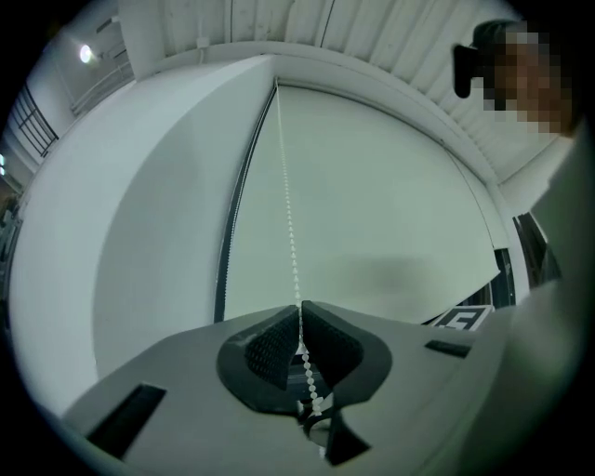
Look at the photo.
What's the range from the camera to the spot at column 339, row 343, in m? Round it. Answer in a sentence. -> From the lens, the spot at column 339, row 343 is about 0.06 m away.
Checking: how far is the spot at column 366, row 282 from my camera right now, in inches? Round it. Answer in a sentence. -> The camera sees the spot at column 366, row 282 at a depth of 11 in.
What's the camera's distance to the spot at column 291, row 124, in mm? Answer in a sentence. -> The spot at column 291, row 124 is at a depth of 448 mm.
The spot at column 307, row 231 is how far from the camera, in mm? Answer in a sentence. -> The spot at column 307, row 231 is at a depth of 294 mm.
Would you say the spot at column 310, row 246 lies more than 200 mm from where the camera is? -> Yep.
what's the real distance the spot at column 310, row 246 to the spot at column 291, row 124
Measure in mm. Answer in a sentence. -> Measured in 3D, the distance from the spot at column 310, row 246 to the spot at column 291, row 124 is 483 mm.
